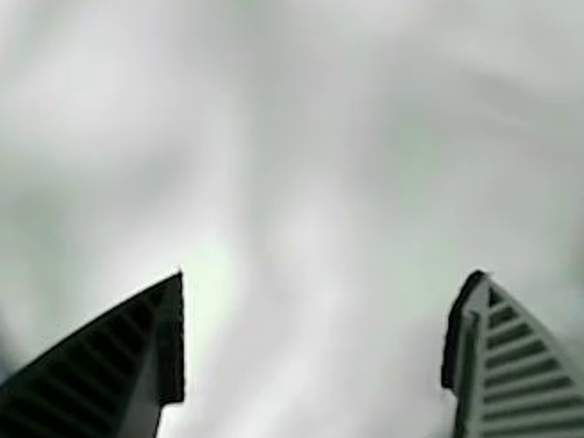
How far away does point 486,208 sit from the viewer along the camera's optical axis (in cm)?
21.0

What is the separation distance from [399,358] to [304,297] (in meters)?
0.03

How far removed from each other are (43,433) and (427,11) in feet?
0.46

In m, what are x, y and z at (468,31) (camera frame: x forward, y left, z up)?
(0.194, -0.041, 0.044)

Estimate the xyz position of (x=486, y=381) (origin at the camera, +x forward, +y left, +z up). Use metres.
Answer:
(0.108, -0.025, -0.021)

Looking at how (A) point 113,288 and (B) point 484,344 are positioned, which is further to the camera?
(A) point 113,288

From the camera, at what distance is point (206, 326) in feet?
0.73

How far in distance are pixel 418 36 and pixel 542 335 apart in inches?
3.90

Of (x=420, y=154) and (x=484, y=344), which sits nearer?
(x=484, y=344)

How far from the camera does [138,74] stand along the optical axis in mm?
204

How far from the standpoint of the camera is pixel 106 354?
112mm

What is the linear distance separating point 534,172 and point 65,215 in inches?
4.75

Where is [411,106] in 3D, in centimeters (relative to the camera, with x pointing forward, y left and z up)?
(20.4, -3.0, 2.8)

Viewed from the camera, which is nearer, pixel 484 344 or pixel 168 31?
pixel 484 344

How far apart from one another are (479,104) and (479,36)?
1.6 cm

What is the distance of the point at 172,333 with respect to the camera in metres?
0.12

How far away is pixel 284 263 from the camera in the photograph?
21.9 cm

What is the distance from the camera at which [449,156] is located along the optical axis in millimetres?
207

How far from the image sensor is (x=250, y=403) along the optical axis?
0.734ft

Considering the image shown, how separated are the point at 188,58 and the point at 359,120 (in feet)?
0.15

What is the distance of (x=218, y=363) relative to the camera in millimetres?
224
